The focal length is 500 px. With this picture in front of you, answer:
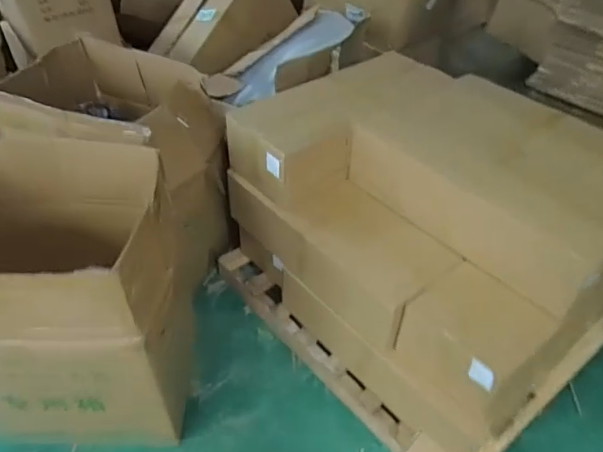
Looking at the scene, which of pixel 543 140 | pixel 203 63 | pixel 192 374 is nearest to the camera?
pixel 543 140

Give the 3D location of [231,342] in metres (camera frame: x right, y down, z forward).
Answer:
(-0.271, 0.455, 1.908)

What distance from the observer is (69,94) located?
1.838 meters

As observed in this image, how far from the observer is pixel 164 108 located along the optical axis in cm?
166.1

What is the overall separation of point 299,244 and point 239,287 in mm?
425

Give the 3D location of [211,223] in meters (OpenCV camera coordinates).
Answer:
(-0.348, -0.008, 1.935)

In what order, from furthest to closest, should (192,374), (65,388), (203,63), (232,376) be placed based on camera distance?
(203,63)
(192,374)
(232,376)
(65,388)

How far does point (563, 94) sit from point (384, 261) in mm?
1132

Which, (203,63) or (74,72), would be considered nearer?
(74,72)

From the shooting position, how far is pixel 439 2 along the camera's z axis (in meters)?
2.458

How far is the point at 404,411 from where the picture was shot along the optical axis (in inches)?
57.09

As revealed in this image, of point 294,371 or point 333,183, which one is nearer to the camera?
point 333,183

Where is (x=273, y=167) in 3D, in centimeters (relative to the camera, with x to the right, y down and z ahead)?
(-8.5, -17.5, 153.9)

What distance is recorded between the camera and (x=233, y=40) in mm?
2291

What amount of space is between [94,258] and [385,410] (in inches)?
41.88

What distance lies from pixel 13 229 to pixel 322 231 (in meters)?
0.898

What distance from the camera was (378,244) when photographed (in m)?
1.407

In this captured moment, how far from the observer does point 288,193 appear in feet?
5.054

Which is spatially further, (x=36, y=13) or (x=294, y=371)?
(x=36, y=13)

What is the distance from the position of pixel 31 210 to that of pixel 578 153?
1588mm

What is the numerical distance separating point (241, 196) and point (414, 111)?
66.6 centimetres

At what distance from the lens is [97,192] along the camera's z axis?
162.2 cm

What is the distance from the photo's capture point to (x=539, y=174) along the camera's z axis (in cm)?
148.5
